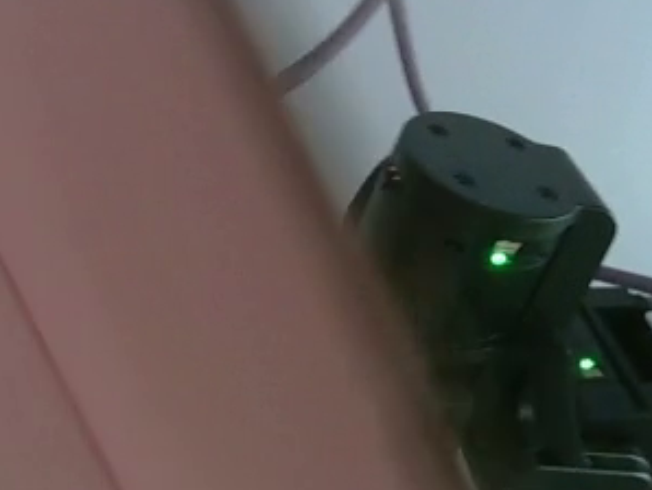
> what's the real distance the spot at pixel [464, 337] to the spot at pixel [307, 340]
Estimated: 3.4 in.
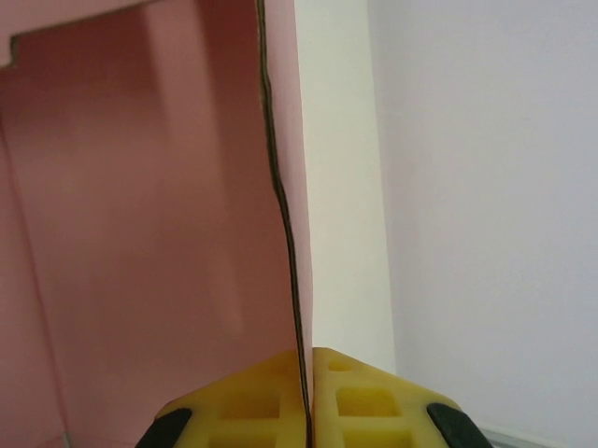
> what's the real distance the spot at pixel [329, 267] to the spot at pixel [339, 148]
Estimated: 4.5 in.
